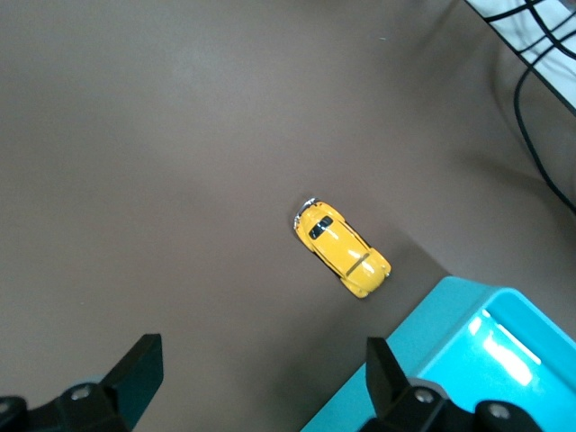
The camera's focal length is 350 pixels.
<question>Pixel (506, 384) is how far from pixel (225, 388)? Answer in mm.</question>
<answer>302 mm</answer>
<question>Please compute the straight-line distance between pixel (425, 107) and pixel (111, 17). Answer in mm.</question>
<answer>335 mm</answer>
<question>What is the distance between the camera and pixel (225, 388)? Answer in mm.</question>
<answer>369 mm</answer>
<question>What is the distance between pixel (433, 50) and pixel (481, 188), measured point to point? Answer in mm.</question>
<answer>152 mm</answer>
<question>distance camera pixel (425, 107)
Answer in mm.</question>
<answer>360 mm</answer>
